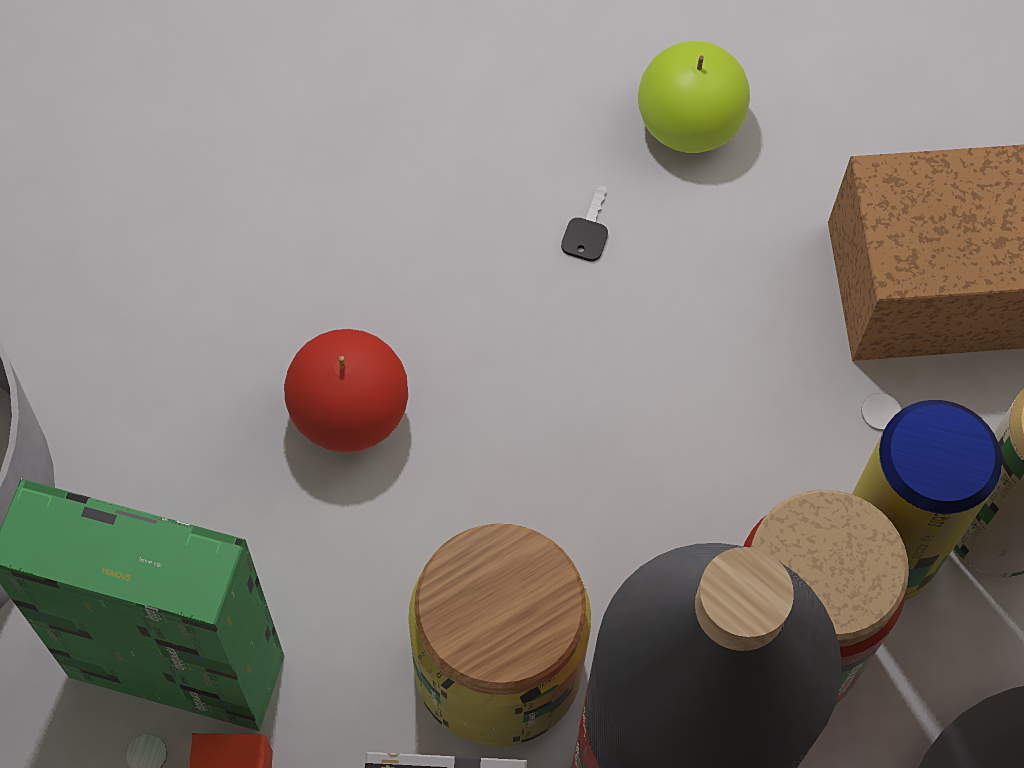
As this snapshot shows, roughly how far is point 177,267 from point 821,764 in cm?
41.5

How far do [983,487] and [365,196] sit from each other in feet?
1.24

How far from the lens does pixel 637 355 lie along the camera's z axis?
98.8 cm

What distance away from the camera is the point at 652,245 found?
1.01m

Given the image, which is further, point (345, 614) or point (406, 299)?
point (406, 299)

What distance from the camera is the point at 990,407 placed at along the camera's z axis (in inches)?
38.56

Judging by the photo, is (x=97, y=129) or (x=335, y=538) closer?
(x=335, y=538)

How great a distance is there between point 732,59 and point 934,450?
0.28 m

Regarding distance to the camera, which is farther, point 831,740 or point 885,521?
point 831,740

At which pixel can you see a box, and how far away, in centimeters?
(142, 603), 75.3 centimeters

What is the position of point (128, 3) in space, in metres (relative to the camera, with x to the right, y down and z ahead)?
(-0.215, -0.213, 1.072)

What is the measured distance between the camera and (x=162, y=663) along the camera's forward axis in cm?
83.2

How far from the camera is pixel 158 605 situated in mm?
752

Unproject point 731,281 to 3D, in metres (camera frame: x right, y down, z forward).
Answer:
(0.116, -0.054, 1.007)

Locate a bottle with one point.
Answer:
(710, 665)

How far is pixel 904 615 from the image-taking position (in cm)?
93.3

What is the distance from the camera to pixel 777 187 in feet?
3.38

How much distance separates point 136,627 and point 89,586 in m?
0.04

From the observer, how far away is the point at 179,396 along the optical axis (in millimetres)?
975
